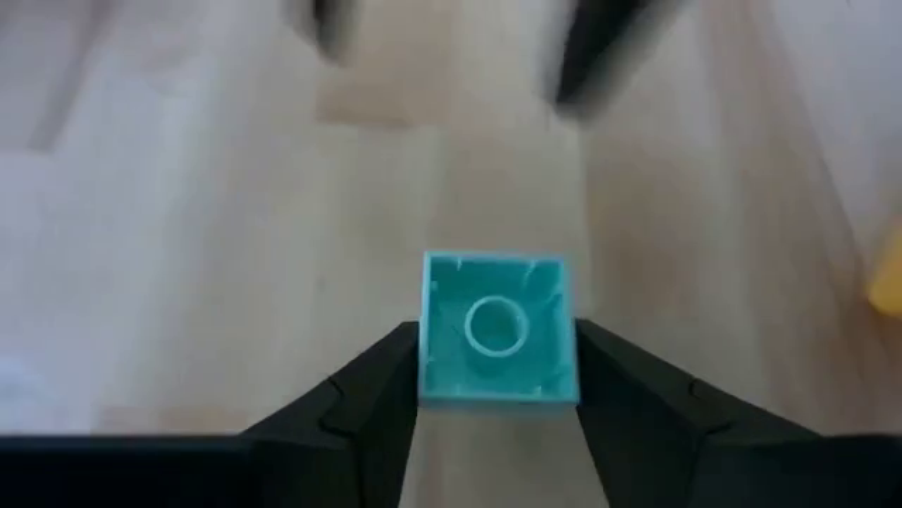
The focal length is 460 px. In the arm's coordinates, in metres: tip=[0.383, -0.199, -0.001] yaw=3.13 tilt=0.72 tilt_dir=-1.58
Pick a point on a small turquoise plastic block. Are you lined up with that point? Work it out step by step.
Small turquoise plastic block: pixel (496, 319)
Where the gripper would land, going straight down: (497, 338)
Gap right in the image ≈ -0.001 m
Gap up in the image ≈ 0.001 m
Image right, in the arm's axes = (cos(yaw), sin(yaw)) = (cos(3.13), sin(3.13)) = (-1.000, 0.012)
Image up, in the arm's axes = (-sin(yaw), cos(yaw)) = (-0.012, -1.000)
Move = gap right × image right + gap up × image up = -0.001 × (-1.000, 0.012) + 0.001 × (-0.012, -1.000) = (0.001, -0.001) m
Target = tip + move = (0.383, -0.199) + (0.001, -0.001) = (0.384, -0.200) m
Distance to move = √(0.001² + (-0.001)²) = 0.001 m
Lined up (within 0.02 m)? 0.001 < 0.02, so yes
